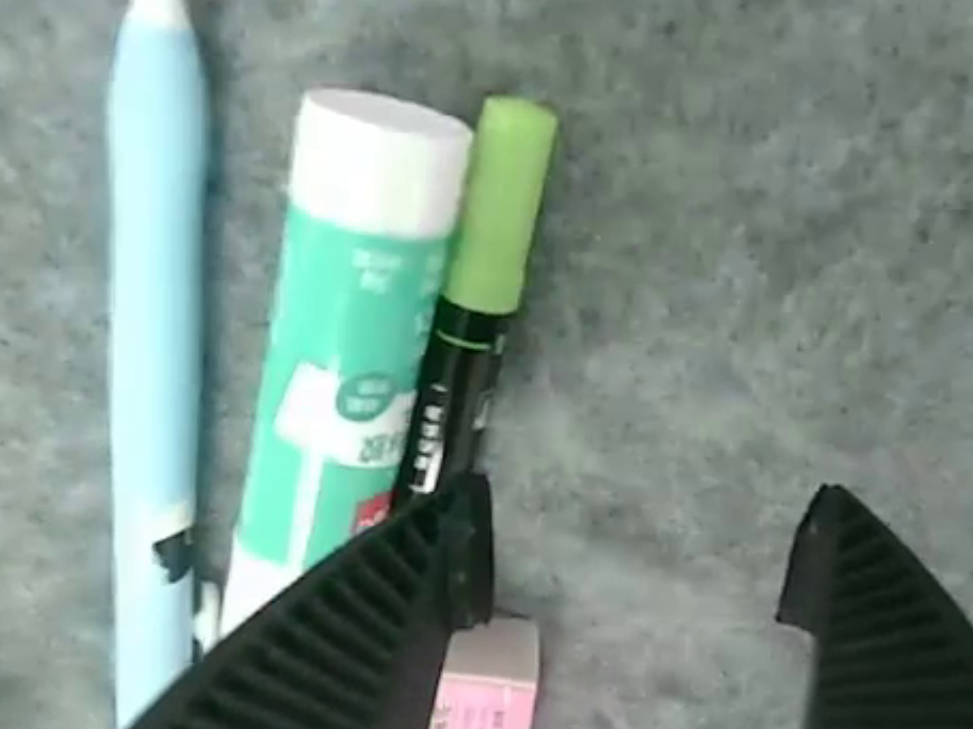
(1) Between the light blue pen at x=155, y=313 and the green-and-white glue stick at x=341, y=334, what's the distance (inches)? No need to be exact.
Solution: 1 in
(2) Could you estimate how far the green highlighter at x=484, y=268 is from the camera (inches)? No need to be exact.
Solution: 5 in
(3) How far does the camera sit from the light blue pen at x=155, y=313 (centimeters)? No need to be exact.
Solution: 12 cm
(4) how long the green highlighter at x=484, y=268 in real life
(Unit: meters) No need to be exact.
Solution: 0.05 m
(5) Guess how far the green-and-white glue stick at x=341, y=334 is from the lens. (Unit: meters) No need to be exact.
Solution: 0.11 m
